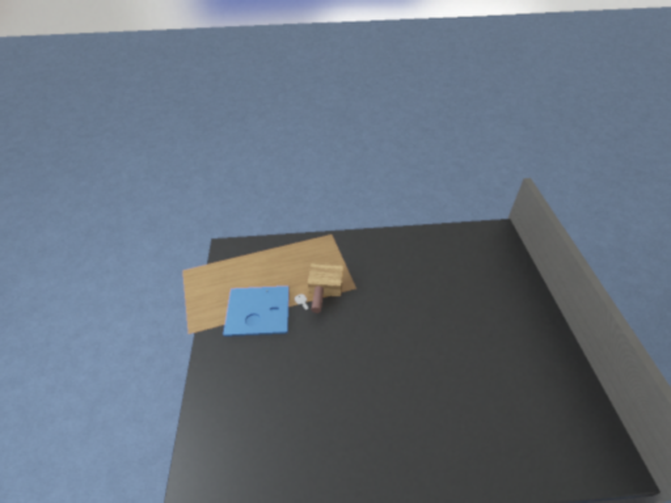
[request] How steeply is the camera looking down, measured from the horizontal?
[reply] 47°
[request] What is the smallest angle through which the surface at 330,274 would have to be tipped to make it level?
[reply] 0°
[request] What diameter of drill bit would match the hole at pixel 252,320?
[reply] 0.038 metres
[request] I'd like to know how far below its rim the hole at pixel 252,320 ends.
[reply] 0.008 metres
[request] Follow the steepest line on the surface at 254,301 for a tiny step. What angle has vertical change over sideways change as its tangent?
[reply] 0°
